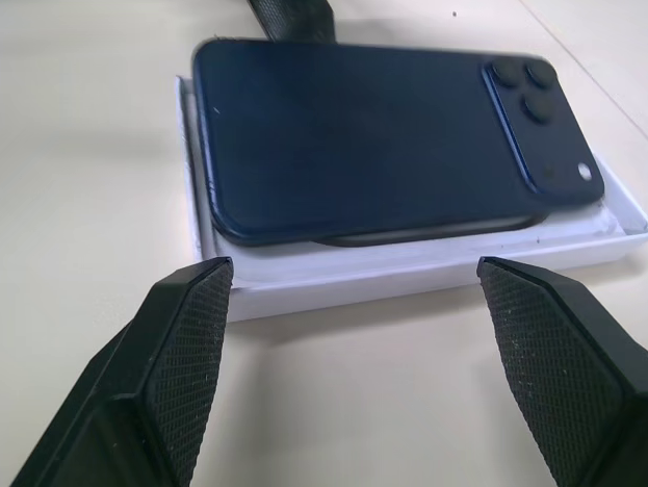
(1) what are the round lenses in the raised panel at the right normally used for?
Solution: They're camera lenses, used for taking photos and video.
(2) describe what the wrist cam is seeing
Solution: A dark blue phone lies back-up on a shallow white open box, which sits on a pale tabletop. Two black textured gripper fingers come in from the bottom corners, and another black textured piece shows at the top edge. Nothing is being gripped by the two lower fingers.
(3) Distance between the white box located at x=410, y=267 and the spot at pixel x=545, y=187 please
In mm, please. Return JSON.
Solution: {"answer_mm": 72}
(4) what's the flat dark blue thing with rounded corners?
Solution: It's a smartphone, seen from the back.
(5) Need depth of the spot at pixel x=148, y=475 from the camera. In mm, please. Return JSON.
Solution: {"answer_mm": 62}
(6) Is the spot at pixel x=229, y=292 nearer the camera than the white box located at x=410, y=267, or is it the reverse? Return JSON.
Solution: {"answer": "spot at pixel x=229, y=292"}
